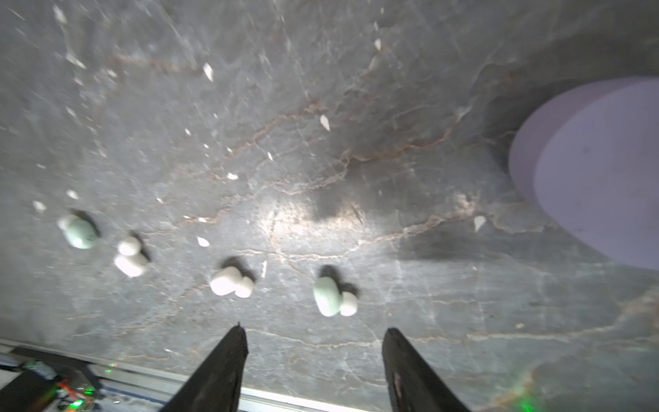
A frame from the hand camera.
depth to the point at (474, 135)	0.089 metres
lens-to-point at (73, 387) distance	0.340 metres
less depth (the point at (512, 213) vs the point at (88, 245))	the point at (512, 213)
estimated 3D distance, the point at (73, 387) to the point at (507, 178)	0.564 metres
